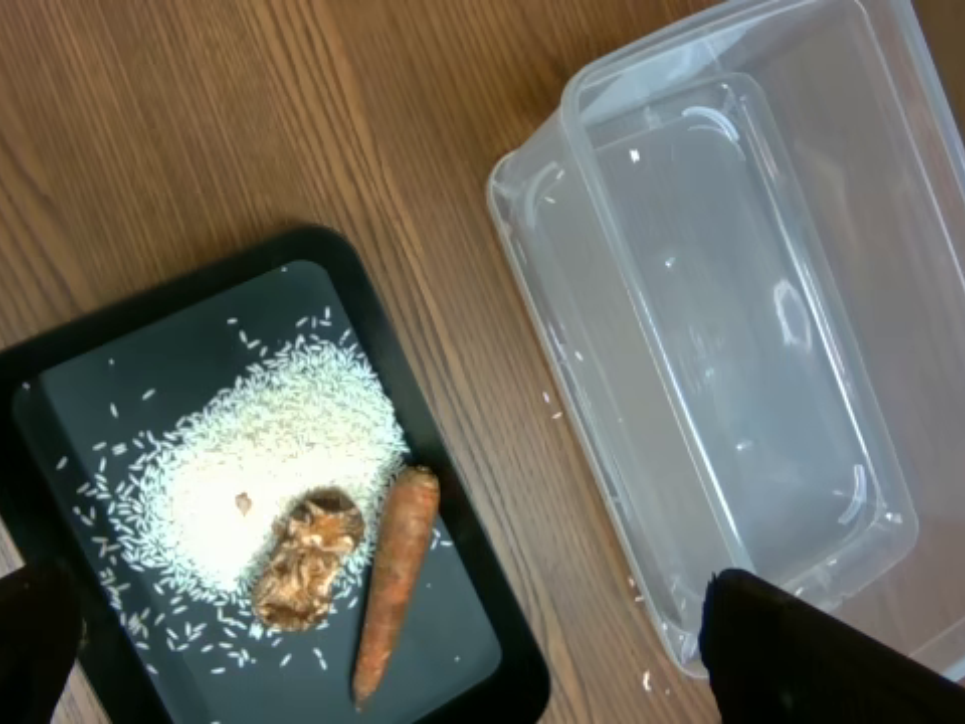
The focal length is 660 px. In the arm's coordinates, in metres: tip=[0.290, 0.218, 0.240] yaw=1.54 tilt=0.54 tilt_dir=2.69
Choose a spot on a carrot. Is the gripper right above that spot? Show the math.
Carrot: at (417, 491)
Going straight down, the gripper lands at: (277, 442)
Error right in the image ≈ 0.067 m
Error up in the image ≈ -0.023 m
Image right, in the arm's axes = (cos(yaw), sin(yaw)) = (cos(1.54), sin(1.54)) = (0.031, 1.000)
Image up, in the arm's axes = (-sin(yaw), cos(yaw)) = (-1.000, 0.031)
Move = error right · image right + error up · image up = 0.067 · (0.031, 1.000) + (-0.023) · (-1.000, 0.031) = (0.025, 0.066) m
Target = tip + move = (0.290, 0.218) + (0.025, 0.066) = (0.315, 0.284) m
Distance to move = √(0.025² + 0.066²) = 0.071 m
Lined up (within 0.02 m)? 0.071 ≥ 0.02, so no
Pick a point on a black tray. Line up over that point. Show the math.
Black tray: at (157, 342)
Going straight down, the gripper lands at: (277, 442)
Error right in the image ≈ -0.060 m
Error up in the image ≈ 0.049 m
Image right, in the arm's axes = (cos(yaw), sin(yaw)) = (cos(1.54), sin(1.54)) = (0.031, 1.000)
Image up, in the arm's axes = (-sin(yaw), cos(yaw)) = (-1.000, 0.031)
Move = error right · image right + error up · image up = -0.060 · (0.031, 1.000) + 0.049 · (-1.000, 0.031) = (-0.051, -0.058) m
Target = tip + move = (0.290, 0.218) + (-0.051, -0.058) = (0.239, 0.160) m
Distance to move = √((-0.051)² + (-0.058)²) = 0.077 m
Lined up to begin with (within 0.02 m)? 0.077 ≥ 0.02, so no
